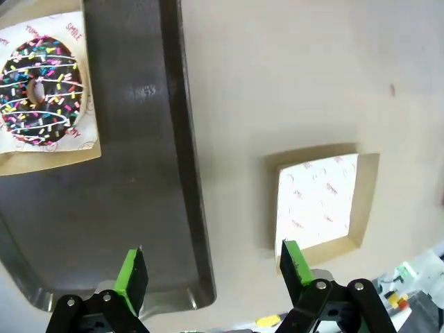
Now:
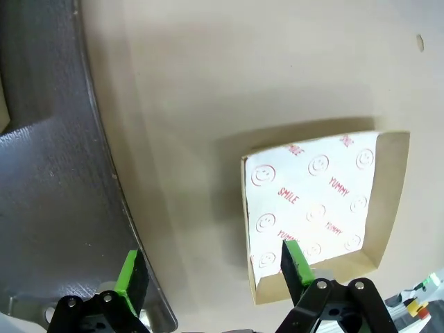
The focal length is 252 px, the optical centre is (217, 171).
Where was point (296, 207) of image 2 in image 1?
[304, 202]
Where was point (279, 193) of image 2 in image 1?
[294, 193]
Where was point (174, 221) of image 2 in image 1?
[224, 213]
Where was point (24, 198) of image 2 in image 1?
[105, 196]
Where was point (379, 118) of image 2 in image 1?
[359, 144]
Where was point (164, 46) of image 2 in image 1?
[232, 96]
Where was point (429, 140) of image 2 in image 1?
[395, 157]
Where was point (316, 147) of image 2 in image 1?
[319, 163]
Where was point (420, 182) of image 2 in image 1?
[389, 187]
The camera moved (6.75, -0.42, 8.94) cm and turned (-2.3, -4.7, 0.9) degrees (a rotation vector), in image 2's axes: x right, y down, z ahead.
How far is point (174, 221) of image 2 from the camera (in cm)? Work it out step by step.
Same point in image 1: (224, 213)
Lens distortion: small
Corrected for the turn = (224, 213) rotated by (2.3, 4.7, -0.9) degrees = (245, 203)
Parallax in x = 245 - 174 = 71 px
Pixels from centre = 245 - 217 = 28 px
Depth = (focal length * move right - pixels from centre * move ahead) / parallax = (252 * 6.75 - 28 * 8.94) / 71 = (1701 - 250.32) / 71 = 1450.68 / 71 = 20.4 cm
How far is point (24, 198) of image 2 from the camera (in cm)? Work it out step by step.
Same point in image 1: (105, 196)
Lens distortion: too large to triangulate
Depth by eye ~ 17.1 cm
